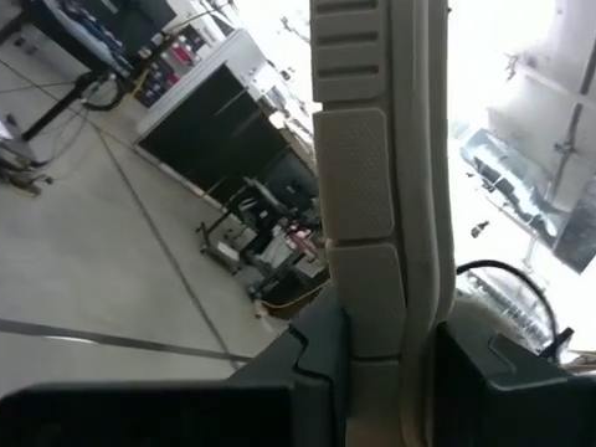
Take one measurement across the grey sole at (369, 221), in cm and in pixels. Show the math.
Real size: about 2.4 cm
Opposite edges: (324, 223), (448, 219)
Apparent size = sqrt((448 - 324)^2 + (223 - 219)^2) = 124 px
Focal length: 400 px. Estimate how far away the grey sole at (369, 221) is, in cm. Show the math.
Distance = focal length * real size / apparent size = 400 * 2.4 / 124 = 7.7 cm
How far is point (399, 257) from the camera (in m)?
0.078
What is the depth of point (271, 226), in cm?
450.7
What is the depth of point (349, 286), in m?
0.079
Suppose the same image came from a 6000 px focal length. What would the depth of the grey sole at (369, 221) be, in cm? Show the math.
Distance = focal length * real size / apparent size = 6000 * 2.4 / 124 = 116.1 cm
